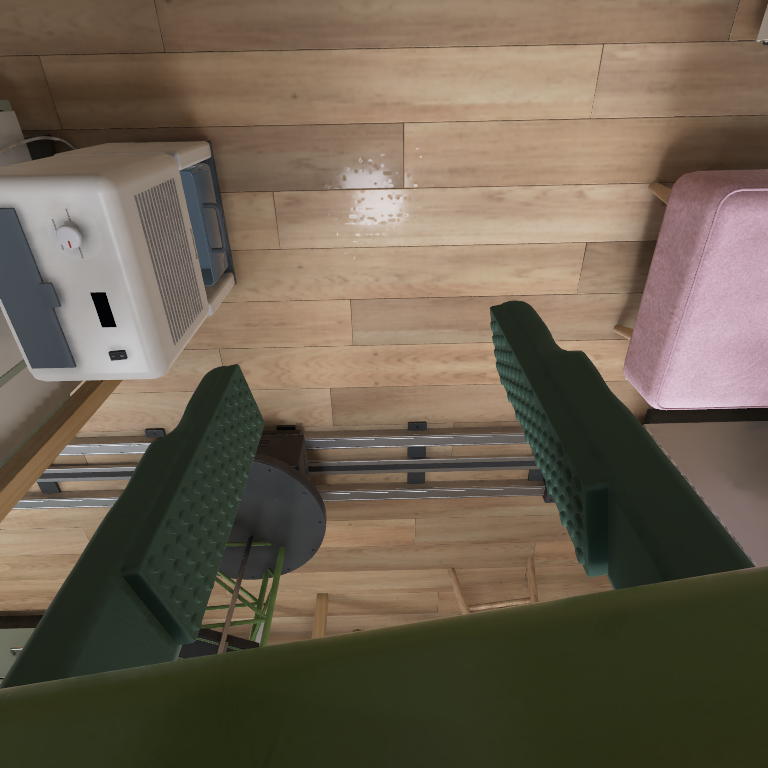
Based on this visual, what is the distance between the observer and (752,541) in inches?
42.75

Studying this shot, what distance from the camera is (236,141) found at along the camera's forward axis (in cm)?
112.7

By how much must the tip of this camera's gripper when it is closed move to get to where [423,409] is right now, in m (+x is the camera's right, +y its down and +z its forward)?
(0.127, 0.087, 1.377)

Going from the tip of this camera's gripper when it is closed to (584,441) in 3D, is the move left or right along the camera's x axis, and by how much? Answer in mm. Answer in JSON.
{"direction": "right", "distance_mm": 37}

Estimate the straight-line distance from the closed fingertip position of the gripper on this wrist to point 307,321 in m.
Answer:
1.246

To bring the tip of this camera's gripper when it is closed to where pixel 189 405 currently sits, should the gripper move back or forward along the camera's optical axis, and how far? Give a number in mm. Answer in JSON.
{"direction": "back", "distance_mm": 22}

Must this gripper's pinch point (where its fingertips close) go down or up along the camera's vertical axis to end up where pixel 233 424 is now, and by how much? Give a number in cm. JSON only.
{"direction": "down", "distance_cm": 1.8}

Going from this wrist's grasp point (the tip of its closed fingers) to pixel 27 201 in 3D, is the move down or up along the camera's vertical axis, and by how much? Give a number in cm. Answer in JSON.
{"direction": "up", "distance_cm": 25.2}

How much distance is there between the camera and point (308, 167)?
1.159 metres

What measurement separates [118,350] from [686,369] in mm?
1122

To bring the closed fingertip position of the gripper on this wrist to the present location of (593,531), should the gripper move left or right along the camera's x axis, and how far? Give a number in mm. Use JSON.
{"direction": "right", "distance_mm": 37}

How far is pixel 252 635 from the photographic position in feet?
4.382

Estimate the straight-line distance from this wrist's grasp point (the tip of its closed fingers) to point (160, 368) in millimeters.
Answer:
802

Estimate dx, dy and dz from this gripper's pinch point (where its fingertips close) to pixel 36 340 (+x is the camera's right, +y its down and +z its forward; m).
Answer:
(-0.564, -0.064, 0.654)

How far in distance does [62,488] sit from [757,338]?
6.671 feet

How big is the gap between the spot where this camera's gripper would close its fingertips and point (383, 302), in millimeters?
1211

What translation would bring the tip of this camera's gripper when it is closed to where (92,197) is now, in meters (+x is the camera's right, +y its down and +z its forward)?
(-0.410, -0.258, 0.549)

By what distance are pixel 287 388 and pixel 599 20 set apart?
3.816 feet

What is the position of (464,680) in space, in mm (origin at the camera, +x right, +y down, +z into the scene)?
(7, 25, 41)

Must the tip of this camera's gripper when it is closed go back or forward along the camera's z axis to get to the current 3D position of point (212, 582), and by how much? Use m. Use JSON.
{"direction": "back", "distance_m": 0.046}
